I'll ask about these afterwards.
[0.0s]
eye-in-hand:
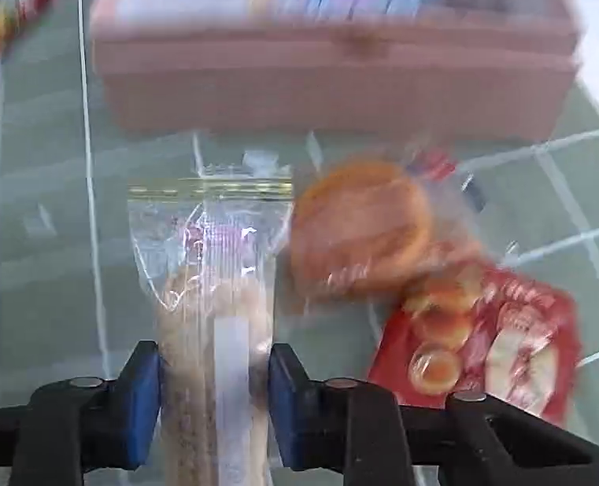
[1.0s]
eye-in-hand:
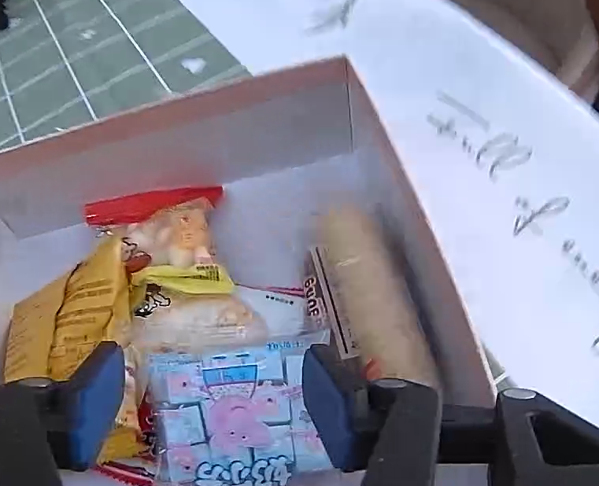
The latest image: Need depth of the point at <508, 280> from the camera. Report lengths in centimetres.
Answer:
26cm
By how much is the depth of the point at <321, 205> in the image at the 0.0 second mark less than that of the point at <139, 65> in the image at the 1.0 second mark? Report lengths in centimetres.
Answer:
16cm
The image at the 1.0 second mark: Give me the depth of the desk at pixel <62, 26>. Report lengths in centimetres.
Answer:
42cm
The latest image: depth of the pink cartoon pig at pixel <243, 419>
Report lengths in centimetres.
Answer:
21cm
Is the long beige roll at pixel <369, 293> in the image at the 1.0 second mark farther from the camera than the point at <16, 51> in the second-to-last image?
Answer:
no
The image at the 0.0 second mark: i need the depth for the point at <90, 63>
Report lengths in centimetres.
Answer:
29cm
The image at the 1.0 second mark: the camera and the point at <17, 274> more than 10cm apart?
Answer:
yes
